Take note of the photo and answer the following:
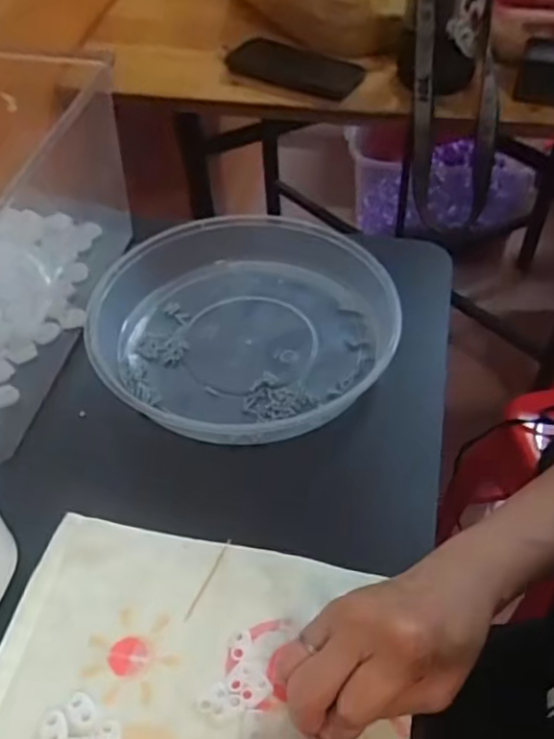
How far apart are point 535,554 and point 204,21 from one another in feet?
3.30

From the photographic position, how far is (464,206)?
1.83m

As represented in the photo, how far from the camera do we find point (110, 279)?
56.3cm

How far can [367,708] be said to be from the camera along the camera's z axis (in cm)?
28.3

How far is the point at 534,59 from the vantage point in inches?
31.77

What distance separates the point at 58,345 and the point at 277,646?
315mm

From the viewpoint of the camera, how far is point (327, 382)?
506 millimetres

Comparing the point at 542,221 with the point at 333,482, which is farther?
the point at 542,221

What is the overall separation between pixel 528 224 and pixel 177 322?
4.722ft

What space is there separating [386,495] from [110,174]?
38.4cm

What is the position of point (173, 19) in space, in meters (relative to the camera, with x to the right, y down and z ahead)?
(-0.149, -0.504, 1.092)

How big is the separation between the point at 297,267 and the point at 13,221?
0.880 feet

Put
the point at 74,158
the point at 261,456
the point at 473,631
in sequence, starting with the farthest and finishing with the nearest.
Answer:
the point at 74,158
the point at 261,456
the point at 473,631

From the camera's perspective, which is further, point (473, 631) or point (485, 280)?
point (485, 280)

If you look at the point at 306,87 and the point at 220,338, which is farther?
the point at 306,87

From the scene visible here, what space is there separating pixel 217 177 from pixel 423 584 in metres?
1.29

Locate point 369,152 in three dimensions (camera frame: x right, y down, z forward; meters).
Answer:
(0.220, -0.488, 1.623)

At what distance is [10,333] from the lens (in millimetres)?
549

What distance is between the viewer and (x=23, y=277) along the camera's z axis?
0.60 metres

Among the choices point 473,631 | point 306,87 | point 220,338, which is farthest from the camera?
point 306,87

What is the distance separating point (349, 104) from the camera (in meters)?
0.86

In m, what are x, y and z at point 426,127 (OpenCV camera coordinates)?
(0.181, -0.280, 0.833)

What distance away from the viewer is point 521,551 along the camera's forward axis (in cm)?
36.3
